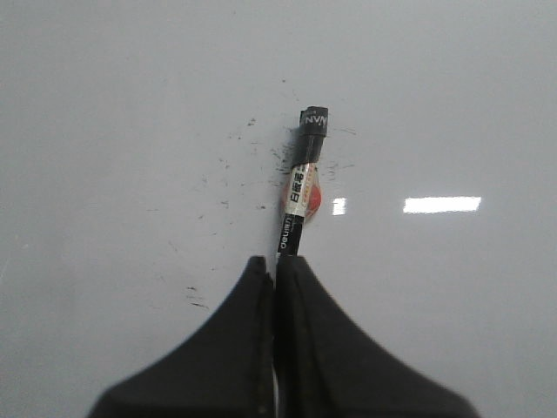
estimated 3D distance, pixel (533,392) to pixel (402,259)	130 millimetres
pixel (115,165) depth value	339 millimetres
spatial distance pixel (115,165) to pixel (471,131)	276 millimetres
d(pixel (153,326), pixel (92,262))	69 millimetres
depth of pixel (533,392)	307 millimetres
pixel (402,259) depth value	319 millimetres
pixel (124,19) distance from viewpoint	349 millimetres
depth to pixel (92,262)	333 millimetres
